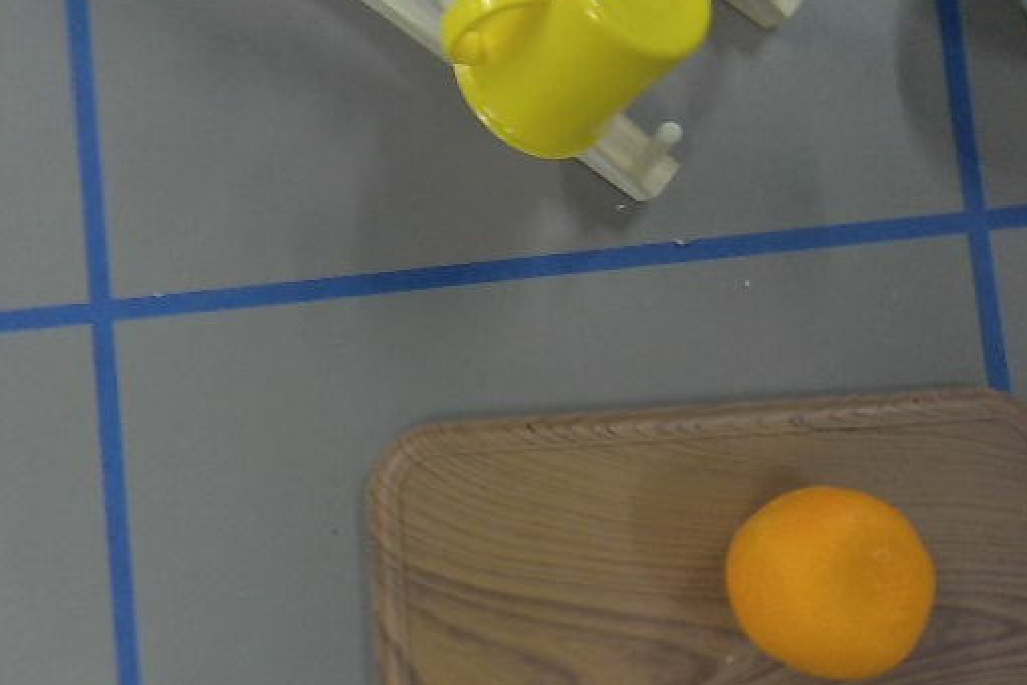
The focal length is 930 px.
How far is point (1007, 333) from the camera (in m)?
0.426
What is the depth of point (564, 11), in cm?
32.0
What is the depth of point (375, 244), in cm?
43.0
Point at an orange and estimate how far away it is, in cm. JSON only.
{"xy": [830, 573], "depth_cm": 34.9}
